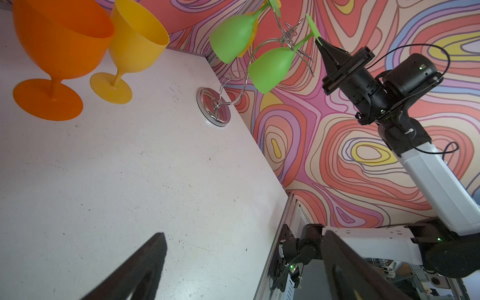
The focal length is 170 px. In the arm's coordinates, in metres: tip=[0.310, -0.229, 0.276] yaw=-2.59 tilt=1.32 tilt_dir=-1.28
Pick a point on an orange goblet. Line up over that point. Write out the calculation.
Orange goblet: at (64, 31)
Going straight down, the gripper lands at: (98, 287)
Gap right in the image: about -0.166 m
Gap up in the image: about 0.181 m
Image right, in the arm's axes = (cos(yaw), sin(yaw)) = (cos(-2.59), sin(-2.59)) = (-0.852, -0.524)
Image up, in the arm's axes = (-sin(yaw), cos(yaw)) = (0.524, -0.852)
Move = gap right * image right + gap up * image up = -0.166 * (-0.852, -0.524) + 0.181 * (0.524, -0.852) = (0.236, -0.067) m
Target = tip + move = (0.310, -0.229) + (0.236, -0.067) = (0.546, -0.296) m
Distance to move = sqrt(0.236^2 + (-0.067)^2) = 0.245 m
Lined up before moving (within 0.02 m)? 0.245 >= 0.02, so no
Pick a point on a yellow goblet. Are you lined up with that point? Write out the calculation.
Yellow goblet: at (140, 40)
Going straight down, the gripper lands at: (98, 287)
Gap right in the image: about -0.120 m (as if seen from straight overhead; perspective puts the point's pixel right of the landing spot)
Gap up in the image: about 0.269 m
Image right, in the arm's axes = (cos(yaw), sin(yaw)) = (cos(-2.59), sin(-2.59)) = (-0.852, -0.524)
Image up, in the arm's axes = (-sin(yaw), cos(yaw)) = (0.524, -0.852)
Move = gap right * image right + gap up * image up = -0.120 * (-0.852, -0.524) + 0.269 * (0.524, -0.852) = (0.243, -0.166) m
Target = tip + move = (0.310, -0.229) + (0.243, -0.166) = (0.553, -0.395) m
Distance to move = sqrt(0.243^2 + (-0.166)^2) = 0.294 m
Lined up (within 0.02 m)? 0.294 >= 0.02, so no
